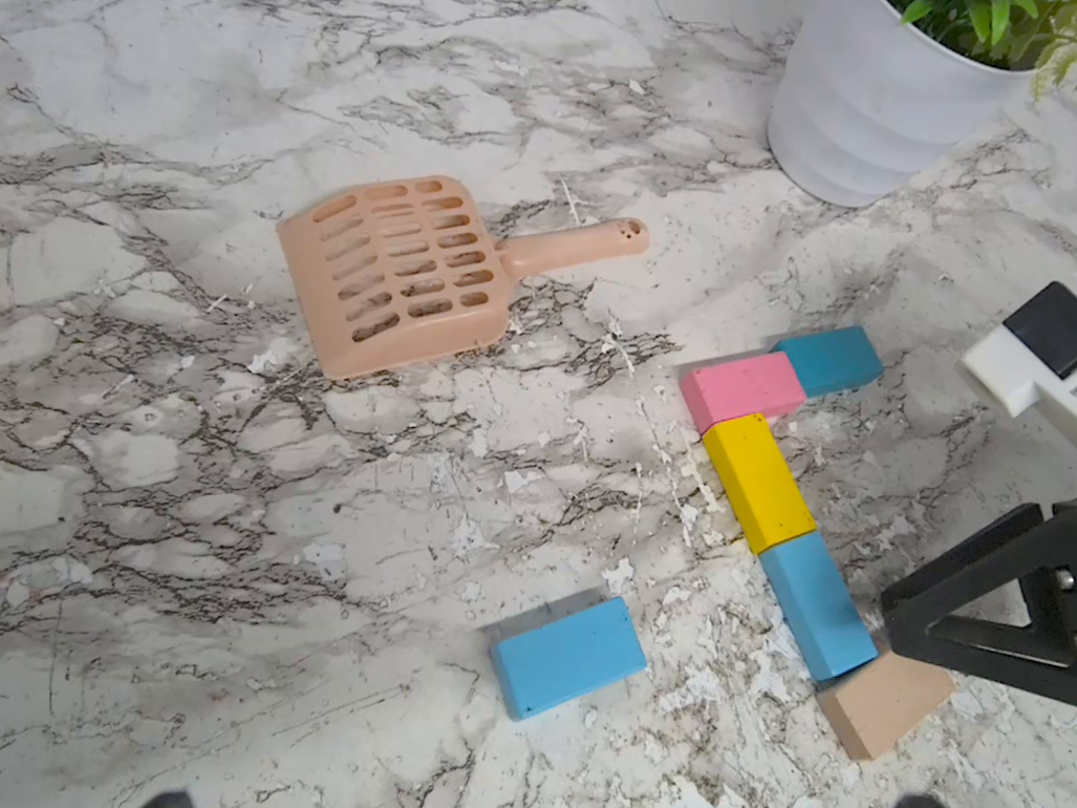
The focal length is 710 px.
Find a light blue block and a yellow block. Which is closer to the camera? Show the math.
Light blue block: at (559, 661), depth ≈ 28.0 cm
Yellow block: at (769, 504), depth ≈ 33.3 cm
Comparison: 28.0 < 33.3
Answer: light blue block
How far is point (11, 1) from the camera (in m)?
0.362
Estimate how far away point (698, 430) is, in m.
0.358
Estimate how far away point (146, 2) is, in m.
0.386
